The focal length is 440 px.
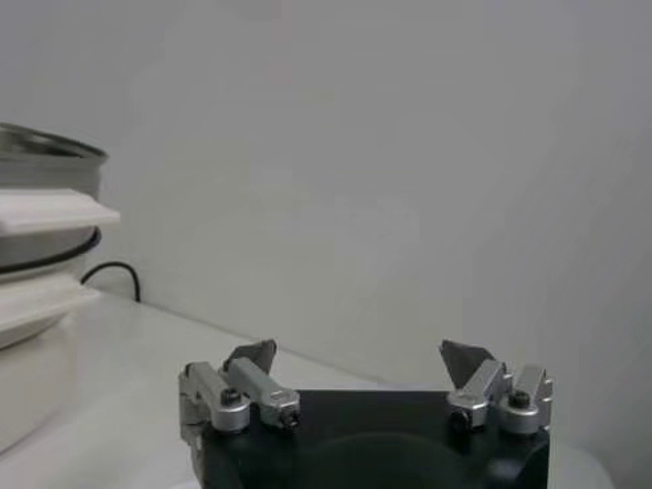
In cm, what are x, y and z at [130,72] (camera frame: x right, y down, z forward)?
(-26.6, -23.5, 60.9)

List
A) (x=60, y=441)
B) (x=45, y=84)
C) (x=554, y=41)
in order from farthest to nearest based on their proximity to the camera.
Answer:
(x=45, y=84), (x=554, y=41), (x=60, y=441)

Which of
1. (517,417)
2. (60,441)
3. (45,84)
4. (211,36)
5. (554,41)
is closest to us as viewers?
(517,417)

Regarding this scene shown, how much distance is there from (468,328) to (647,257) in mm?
198

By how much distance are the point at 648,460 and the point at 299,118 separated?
0.559 meters

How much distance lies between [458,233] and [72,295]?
0.376 m

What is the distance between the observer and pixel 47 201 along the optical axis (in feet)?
0.864

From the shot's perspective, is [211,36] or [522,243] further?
[211,36]

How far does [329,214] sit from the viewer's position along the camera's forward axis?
1.761 feet

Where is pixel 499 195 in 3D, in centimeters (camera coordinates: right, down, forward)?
(18.9, -5.3, 47.3)

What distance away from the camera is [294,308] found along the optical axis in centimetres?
56.5

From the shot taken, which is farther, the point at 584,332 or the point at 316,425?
the point at 584,332

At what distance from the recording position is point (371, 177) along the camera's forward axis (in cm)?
51.4

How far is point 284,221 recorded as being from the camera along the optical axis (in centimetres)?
55.5

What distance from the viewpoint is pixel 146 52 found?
0.599 m

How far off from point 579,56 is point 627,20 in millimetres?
50

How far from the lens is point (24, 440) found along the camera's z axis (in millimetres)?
331

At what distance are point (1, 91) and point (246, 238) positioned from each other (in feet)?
1.485

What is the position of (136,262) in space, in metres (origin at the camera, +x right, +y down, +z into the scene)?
(-0.268, 0.025, 0.629)

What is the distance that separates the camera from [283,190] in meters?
0.554

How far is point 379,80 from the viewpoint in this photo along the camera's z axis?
50.2 cm

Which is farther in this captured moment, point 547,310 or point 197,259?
point 197,259

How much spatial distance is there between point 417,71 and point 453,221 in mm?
171
